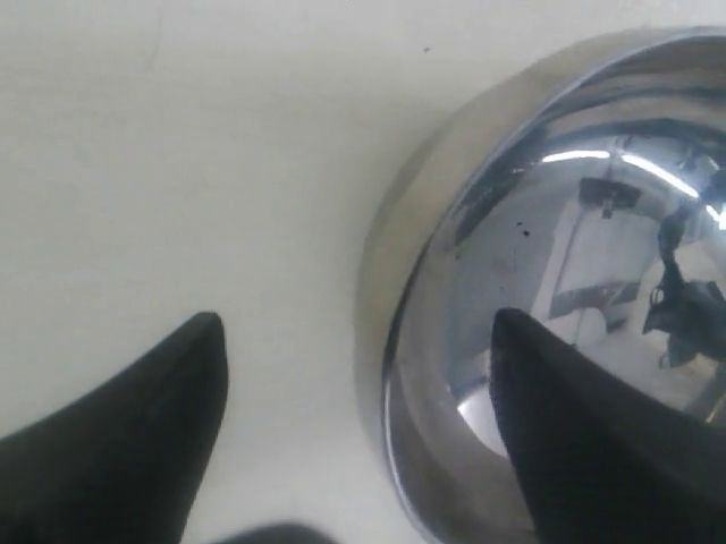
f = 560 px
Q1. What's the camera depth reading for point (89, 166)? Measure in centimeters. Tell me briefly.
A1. Approximately 14.4 cm.

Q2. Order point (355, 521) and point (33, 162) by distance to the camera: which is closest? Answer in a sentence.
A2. It looks like point (33, 162) is nearer.

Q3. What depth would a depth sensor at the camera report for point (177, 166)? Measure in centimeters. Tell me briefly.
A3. Estimated at 15.1 cm.

